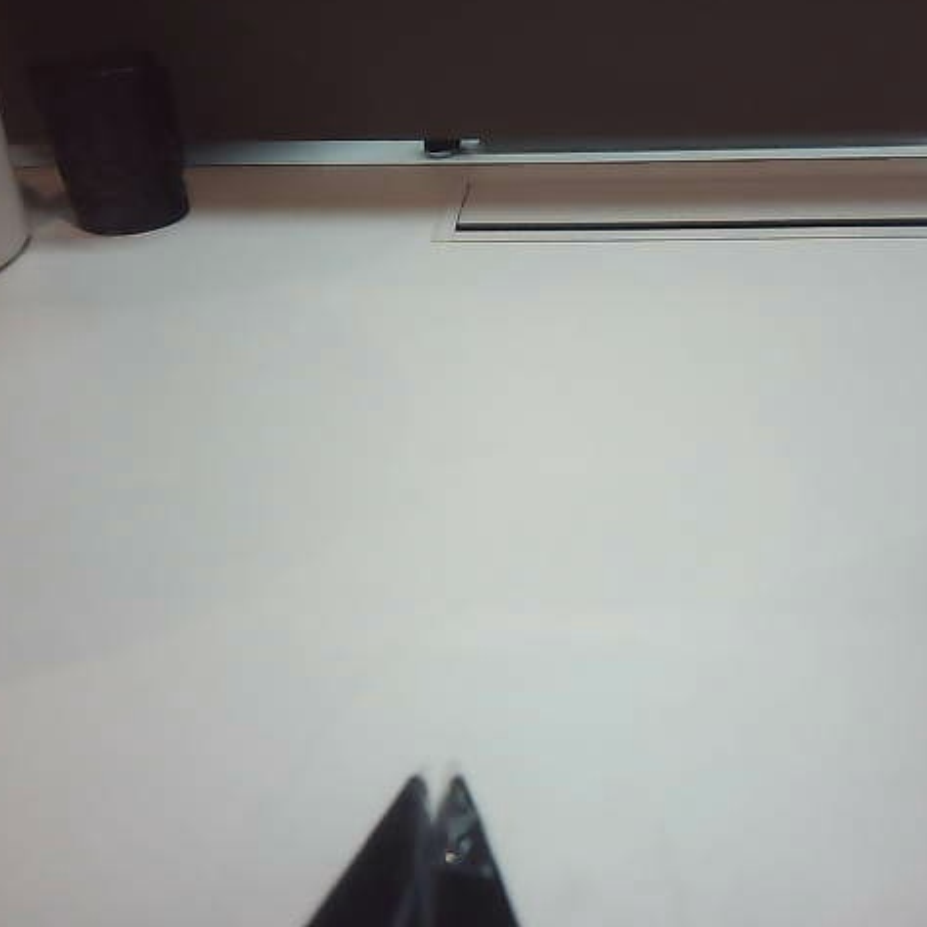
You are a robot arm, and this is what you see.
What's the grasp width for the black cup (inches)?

3.1 in

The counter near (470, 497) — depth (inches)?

13.4 in

